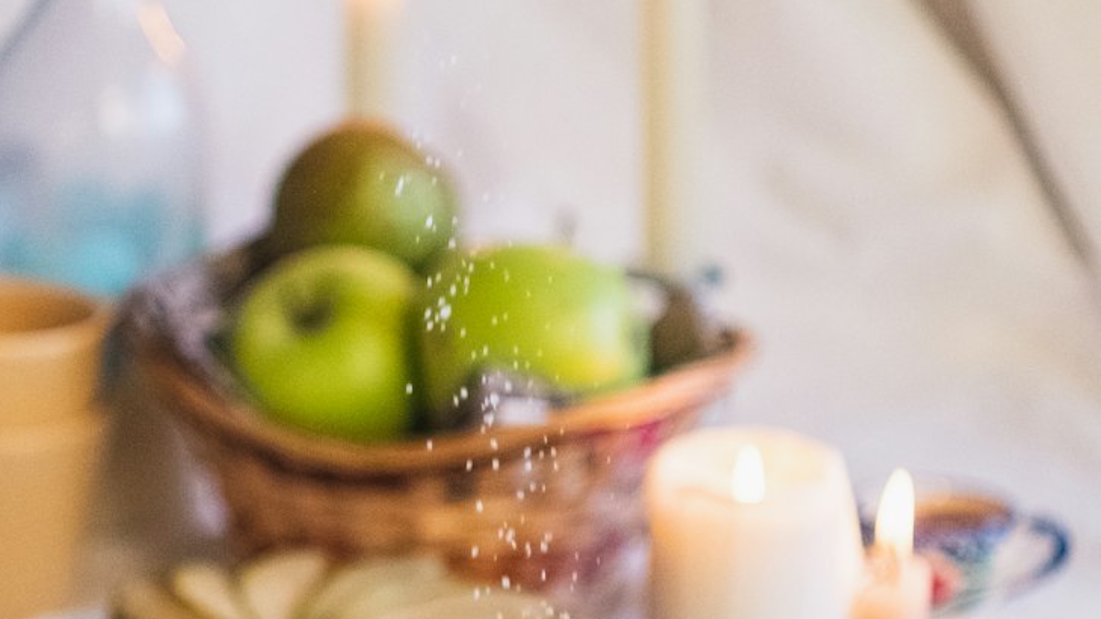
What's the camera's distance to the wicker basket? (Unit: m)
=> 1.40
What's the camera's distance to pixel 120,29? (Unit: m)
=> 1.60
What's the camera's distance to pixel 269,338? (Unit: m)
=> 1.47
What's the camera's distance to pixel 618,343? (Unit: m)
=> 1.45
What's the camera's distance to pixel 12,97? (Unit: m)
=> 1.59
Taking depth into account, what's the distance between the wicker basket seen at 422,479 and pixel 120,29? (Unit: m)
=> 0.31
